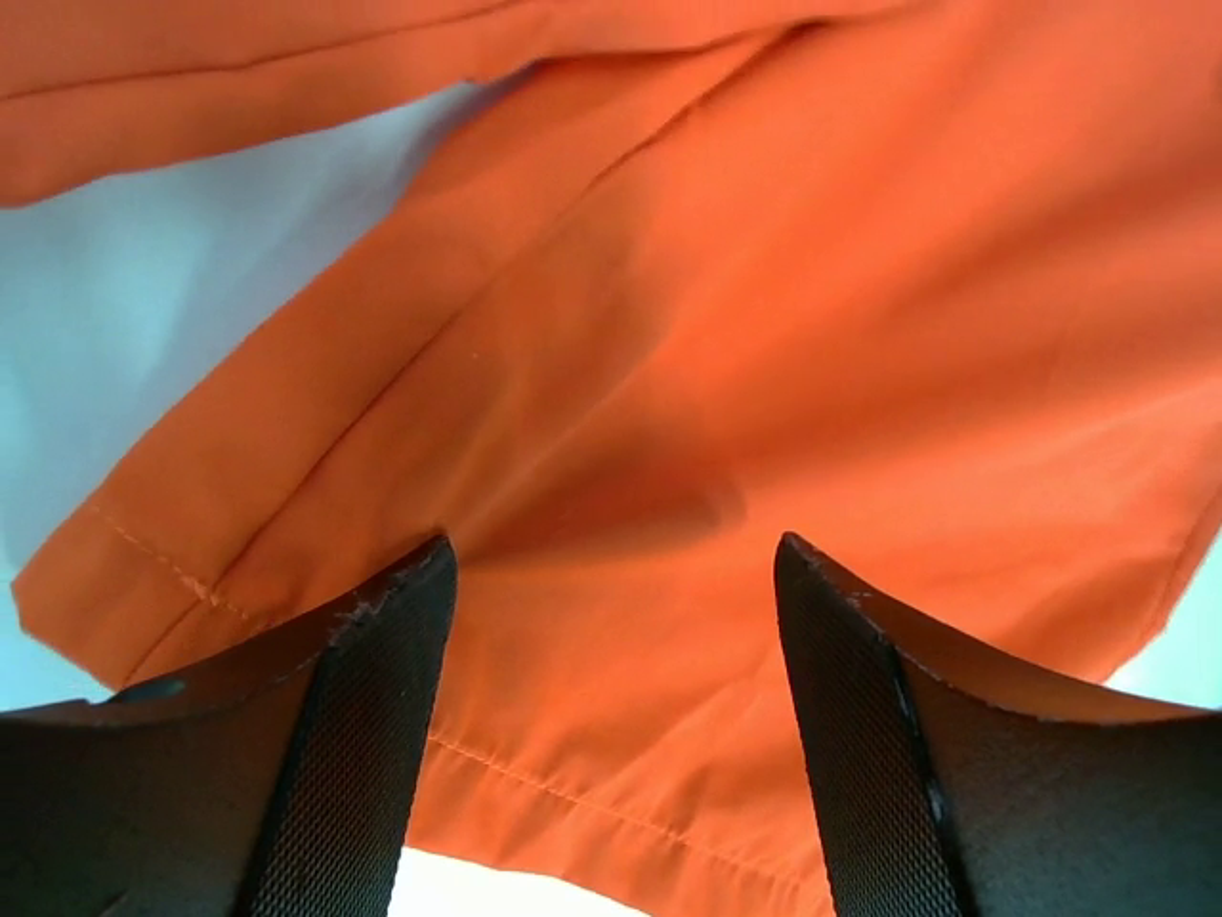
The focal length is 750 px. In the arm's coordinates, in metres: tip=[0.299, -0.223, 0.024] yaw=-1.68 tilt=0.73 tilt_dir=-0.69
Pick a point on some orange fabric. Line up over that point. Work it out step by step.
Orange fabric: at (804, 287)
Spot straight below the gripper: (589, 537)
Offset right in the image ≈ 0.053 m
Offset up in the image ≈ 0.050 m
Image right, in the arm's axes = (cos(yaw), sin(yaw)) = (cos(-1.68), sin(-1.68)) = (-0.109, -0.994)
Image up, in the arm's axes = (-sin(yaw), cos(yaw)) = (0.994, -0.109)
Move = offset right · image right + offset up · image up = 0.053 · (-0.109, -0.994) + 0.050 · (0.994, -0.109) = (0.044, -0.058) m
Target = tip + move = (0.299, -0.223) + (0.044, -0.058) = (0.343, -0.281) m
Distance to move = √(0.044² + (-0.058)²) = 0.073 m
Lined up to begin with (within 0.02 m)? 0.073 ≥ 0.02, so no
